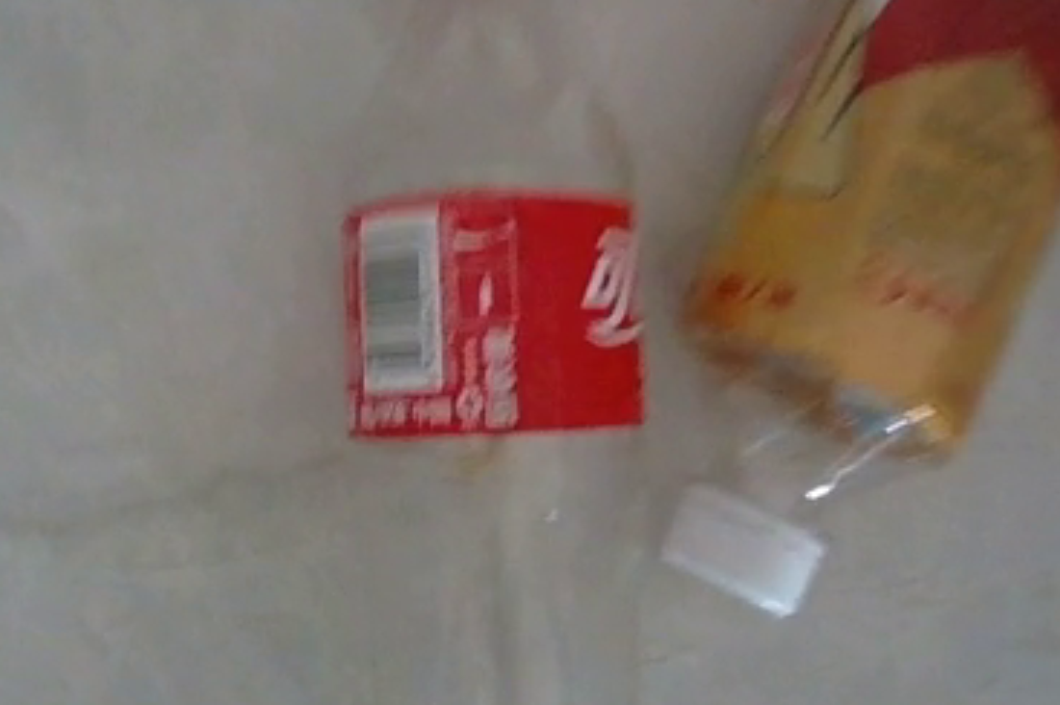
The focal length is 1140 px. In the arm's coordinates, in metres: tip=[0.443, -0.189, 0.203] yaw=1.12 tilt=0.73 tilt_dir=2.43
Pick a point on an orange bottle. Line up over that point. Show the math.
Orange bottle: at (919, 226)
Going straight down, the gripper lands at: (344, 536)
Error right in the picture: about 0.106 m
Error up in the picture: about 0.061 m
Picture right, in the arm's axes = (cos(yaw), sin(yaw)) = (cos(1.12), sin(1.12)) = (0.436, 0.900)
Picture up, in the arm's axes = (-sin(yaw), cos(yaw)) = (-0.900, 0.436)
Move = error right * picture right + error up * picture up = 0.106 * (0.436, 0.900) + 0.061 * (-0.900, 0.436) = (-0.009, 0.122) m
New position = tip + move = (0.443, -0.189) + (-0.009, 0.122) = (0.434, -0.067) m
Distance to move = sqrt((-0.009)^2 + 0.122^2) = 0.122 m
Already lined up (within 0.02 m)? 0.122 >= 0.02, so no
